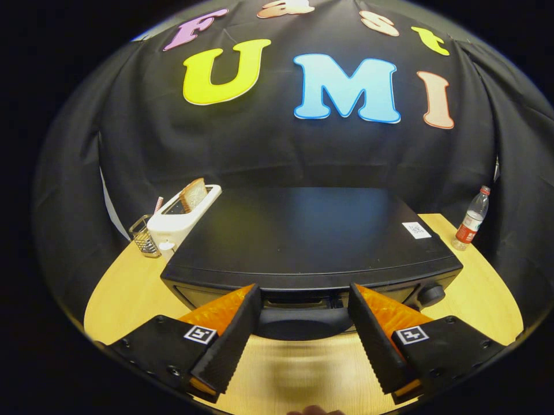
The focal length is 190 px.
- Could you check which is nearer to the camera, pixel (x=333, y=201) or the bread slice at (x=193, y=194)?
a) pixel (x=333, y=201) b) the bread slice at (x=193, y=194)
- a) pixel (x=333, y=201)
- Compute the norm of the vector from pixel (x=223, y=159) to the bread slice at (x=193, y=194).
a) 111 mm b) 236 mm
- b) 236 mm
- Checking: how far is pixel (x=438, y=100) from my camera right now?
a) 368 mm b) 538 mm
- a) 368 mm
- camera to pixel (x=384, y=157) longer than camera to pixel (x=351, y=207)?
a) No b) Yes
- b) Yes
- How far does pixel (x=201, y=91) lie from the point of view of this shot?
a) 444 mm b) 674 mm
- a) 444 mm
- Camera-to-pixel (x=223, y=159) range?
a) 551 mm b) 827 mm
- a) 551 mm
